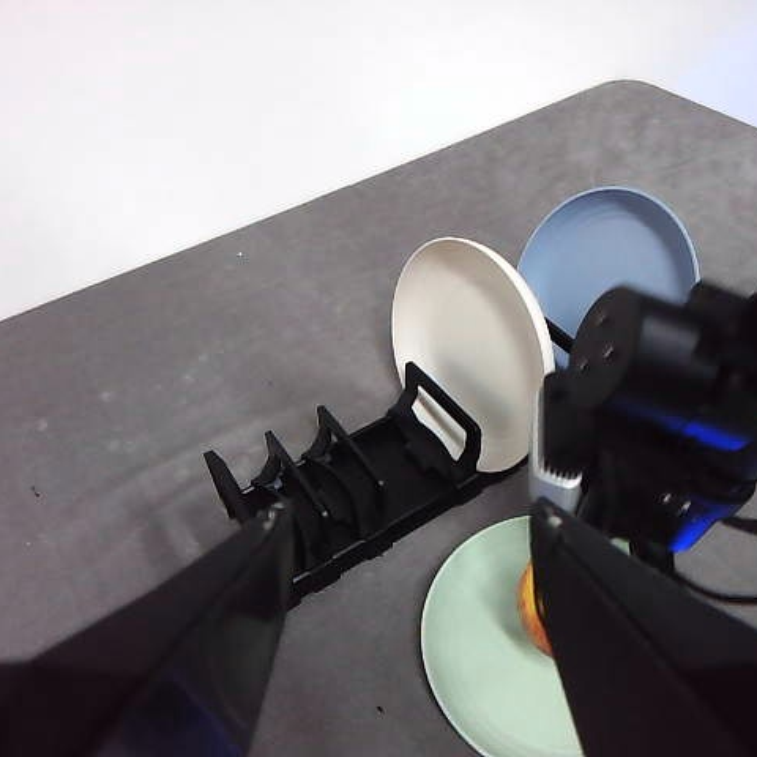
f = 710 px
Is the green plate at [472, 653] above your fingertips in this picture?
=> No.
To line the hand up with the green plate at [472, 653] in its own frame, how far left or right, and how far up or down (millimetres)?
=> Right by 42 mm / down by 300 mm.
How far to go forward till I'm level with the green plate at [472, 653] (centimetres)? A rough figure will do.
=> 32 cm.
